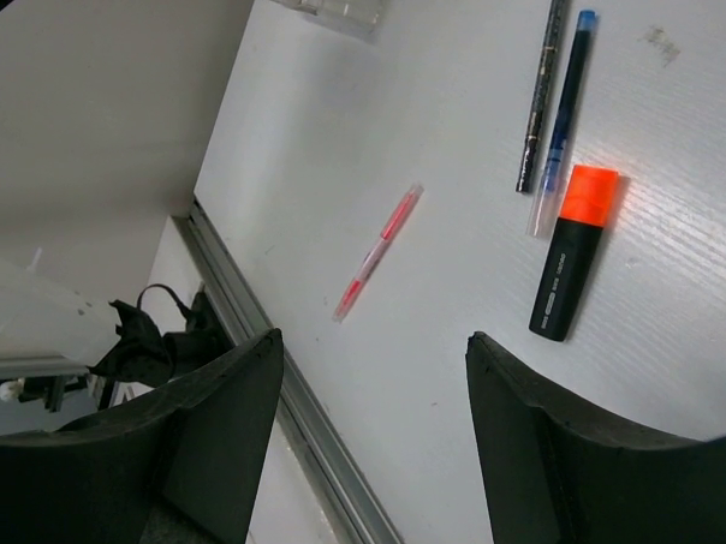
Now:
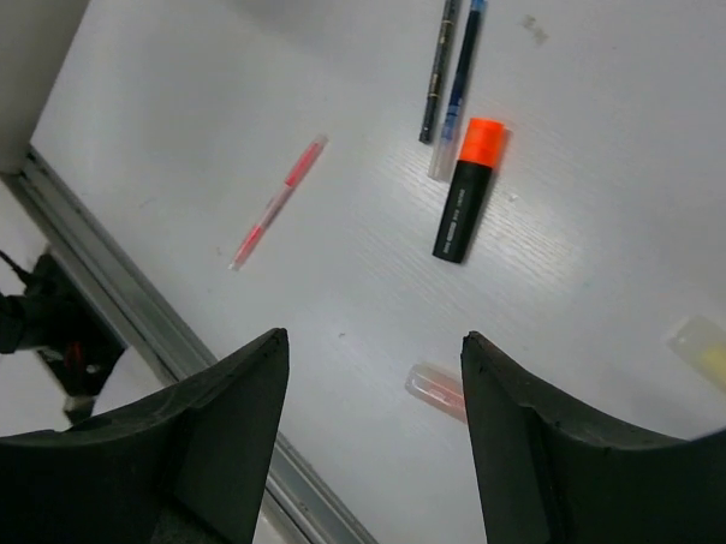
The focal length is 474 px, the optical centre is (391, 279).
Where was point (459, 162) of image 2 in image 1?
[560, 220]
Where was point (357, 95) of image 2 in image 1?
[452, 140]
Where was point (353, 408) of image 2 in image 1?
[444, 489]
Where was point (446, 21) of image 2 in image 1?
[547, 47]
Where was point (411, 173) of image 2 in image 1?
[508, 230]
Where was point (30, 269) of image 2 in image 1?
[190, 305]
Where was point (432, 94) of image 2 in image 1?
[530, 136]
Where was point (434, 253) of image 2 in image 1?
[531, 328]
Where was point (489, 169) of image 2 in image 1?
[599, 229]
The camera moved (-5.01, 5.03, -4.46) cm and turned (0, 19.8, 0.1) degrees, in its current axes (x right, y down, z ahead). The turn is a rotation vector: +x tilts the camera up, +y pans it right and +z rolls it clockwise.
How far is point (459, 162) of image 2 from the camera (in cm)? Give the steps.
Match in image 1: (560, 220)
Lens distortion: small
With the camera's turn undone = (560, 220) rotated by (0, -19.8, -0.1) degrees = (389, 223)
Disparity in x = 389 - 459 = -70 px
Pixels from centre = 389 - 391 = -2 px
Depth = (focal length × move right - pixels from centre × move ahead) / disparity = (474 × (-5.01) - (-2) × (-4.46)) / (-70) = (-2374.74 - 8.92) / (-70) = -2383.66 / (-70) = 34.1 cm
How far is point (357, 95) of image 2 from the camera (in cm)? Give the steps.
Match in image 1: (452, 140)
Lens distortion: small
With the camera's turn undone = (452, 140) rotated by (0, -19.8, -0.1) degrees = (286, 138)
Disparity in x = 286 - 357 = -71 px
Pixels from centre = 286 - 391 = -105 px
Depth = (focal length × move right - pixels from centre × move ahead) / disparity = (474 × (-5.01) - (-105) × (-4.46)) / (-71) = (-2374.74 - 468.3) / (-71) = -2843.04 / (-71) = 40.0 cm
